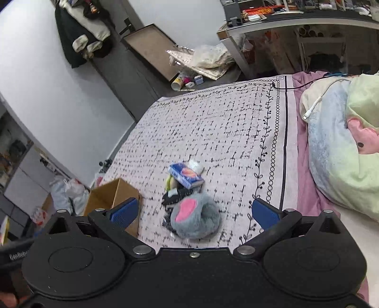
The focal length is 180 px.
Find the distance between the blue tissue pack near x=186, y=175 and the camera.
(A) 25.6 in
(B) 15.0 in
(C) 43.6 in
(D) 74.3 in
B
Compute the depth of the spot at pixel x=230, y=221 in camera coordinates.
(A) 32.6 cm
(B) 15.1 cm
A
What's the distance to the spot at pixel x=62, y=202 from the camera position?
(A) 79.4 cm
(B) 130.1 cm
B
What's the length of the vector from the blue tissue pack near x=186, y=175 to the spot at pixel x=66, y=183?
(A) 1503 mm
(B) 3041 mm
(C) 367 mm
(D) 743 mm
A
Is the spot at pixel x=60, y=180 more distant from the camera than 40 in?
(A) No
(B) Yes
B
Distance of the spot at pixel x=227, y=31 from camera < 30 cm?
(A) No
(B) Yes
A
